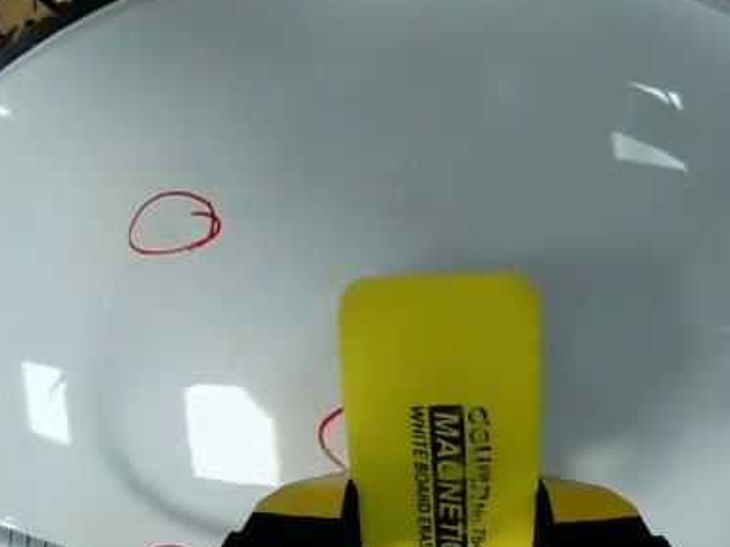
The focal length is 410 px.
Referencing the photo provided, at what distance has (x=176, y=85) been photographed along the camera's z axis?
6.55 inches

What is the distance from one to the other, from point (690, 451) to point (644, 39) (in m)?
0.190

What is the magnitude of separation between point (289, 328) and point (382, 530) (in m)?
0.080

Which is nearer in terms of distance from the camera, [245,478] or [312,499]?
[312,499]

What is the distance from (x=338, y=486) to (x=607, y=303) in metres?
0.111

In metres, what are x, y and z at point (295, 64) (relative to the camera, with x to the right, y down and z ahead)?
(-0.033, -0.089, 0.156)

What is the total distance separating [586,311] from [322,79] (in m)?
0.137

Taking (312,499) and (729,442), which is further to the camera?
(729,442)

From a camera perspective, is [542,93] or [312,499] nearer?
[312,499]

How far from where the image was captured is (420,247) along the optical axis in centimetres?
14.0

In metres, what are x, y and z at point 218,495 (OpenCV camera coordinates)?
(-0.065, 0.089, 0.143)

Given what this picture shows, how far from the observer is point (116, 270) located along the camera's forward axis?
161mm

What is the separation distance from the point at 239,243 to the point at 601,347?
0.140m

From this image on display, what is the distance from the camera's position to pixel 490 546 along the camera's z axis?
7.7 cm

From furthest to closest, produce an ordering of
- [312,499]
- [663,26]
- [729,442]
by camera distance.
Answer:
[663,26], [729,442], [312,499]

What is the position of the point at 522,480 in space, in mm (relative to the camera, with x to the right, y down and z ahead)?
(34, 47, 78)

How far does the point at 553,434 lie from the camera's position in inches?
4.96

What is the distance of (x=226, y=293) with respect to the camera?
150 millimetres

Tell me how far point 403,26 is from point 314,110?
0.176ft

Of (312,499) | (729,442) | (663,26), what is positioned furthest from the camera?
(663,26)

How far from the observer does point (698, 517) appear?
4.29 inches

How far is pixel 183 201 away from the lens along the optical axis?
15.8 cm

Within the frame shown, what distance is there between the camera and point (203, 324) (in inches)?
5.92
